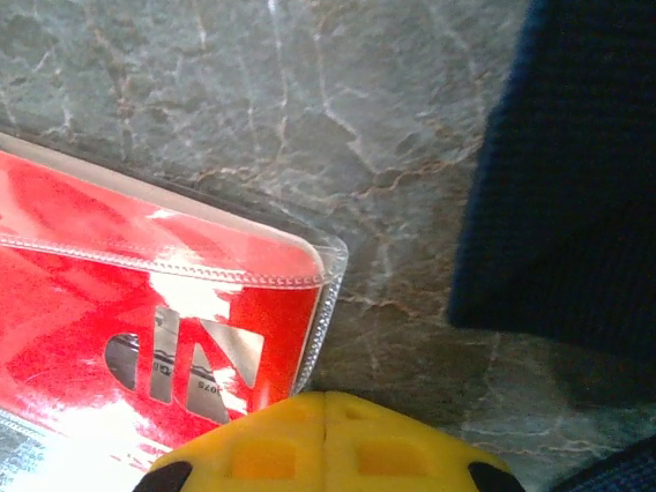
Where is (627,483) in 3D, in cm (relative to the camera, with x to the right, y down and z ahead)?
(5.1, 4.1, 7.7)

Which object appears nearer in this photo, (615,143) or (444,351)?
(615,143)

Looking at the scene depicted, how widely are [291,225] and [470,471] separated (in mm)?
46

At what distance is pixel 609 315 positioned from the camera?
6.7cm

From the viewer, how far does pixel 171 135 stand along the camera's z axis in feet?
0.25

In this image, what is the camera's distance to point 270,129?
0.234ft

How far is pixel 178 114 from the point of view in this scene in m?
0.07

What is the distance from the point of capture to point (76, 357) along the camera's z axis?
97 mm

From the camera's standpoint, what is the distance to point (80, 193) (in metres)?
0.08

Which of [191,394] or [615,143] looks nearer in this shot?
[615,143]

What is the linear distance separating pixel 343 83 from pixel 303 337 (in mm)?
45

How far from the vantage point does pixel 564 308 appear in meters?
0.07

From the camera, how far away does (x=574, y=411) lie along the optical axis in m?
0.08

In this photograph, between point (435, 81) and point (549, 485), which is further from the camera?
point (549, 485)

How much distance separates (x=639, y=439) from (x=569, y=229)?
0.04 meters

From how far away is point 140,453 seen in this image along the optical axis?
0.360 feet

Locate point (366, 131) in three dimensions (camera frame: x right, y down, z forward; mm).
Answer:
(6, -17, 67)

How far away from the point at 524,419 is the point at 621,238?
38 mm

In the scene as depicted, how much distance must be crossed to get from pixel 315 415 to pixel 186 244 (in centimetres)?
3.7

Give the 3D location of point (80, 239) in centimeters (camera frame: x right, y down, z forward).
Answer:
(-4.5, -0.1, 8.1)

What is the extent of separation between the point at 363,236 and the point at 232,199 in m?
0.02
